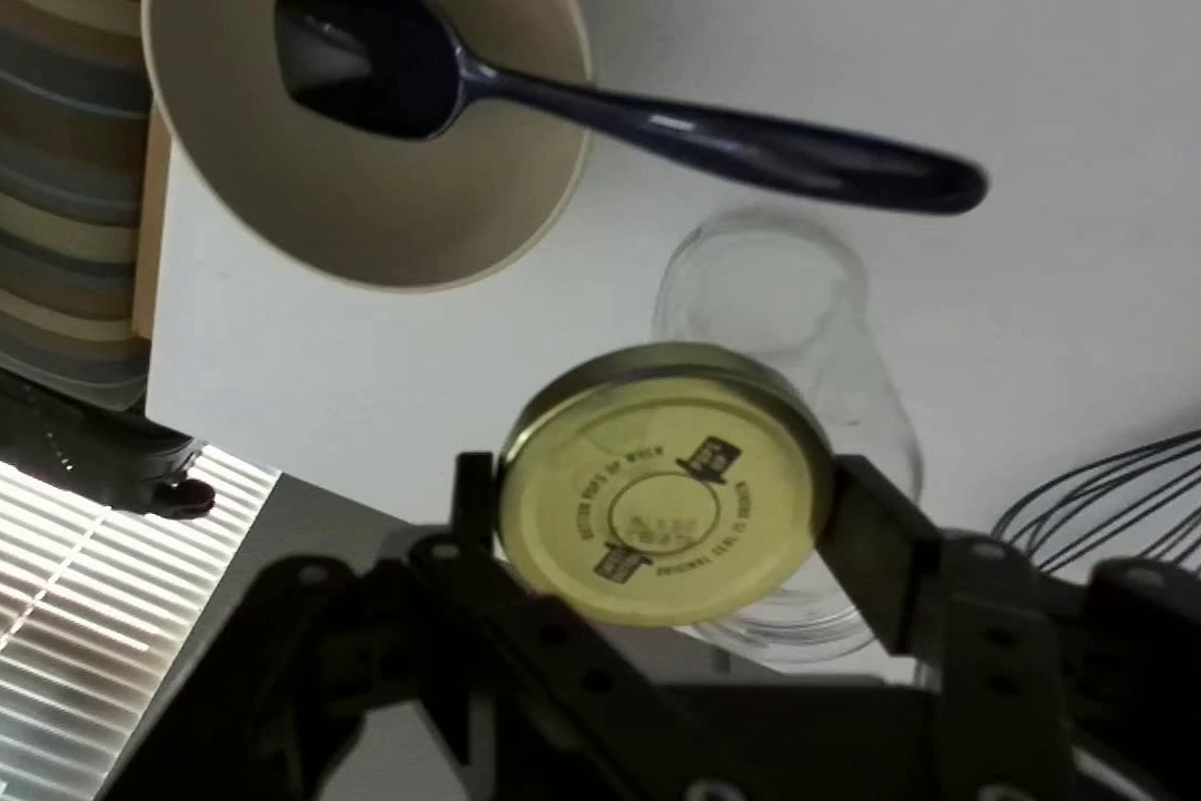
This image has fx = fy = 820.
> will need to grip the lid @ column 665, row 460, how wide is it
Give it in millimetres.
62
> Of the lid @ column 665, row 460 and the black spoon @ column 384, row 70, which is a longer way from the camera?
black spoon
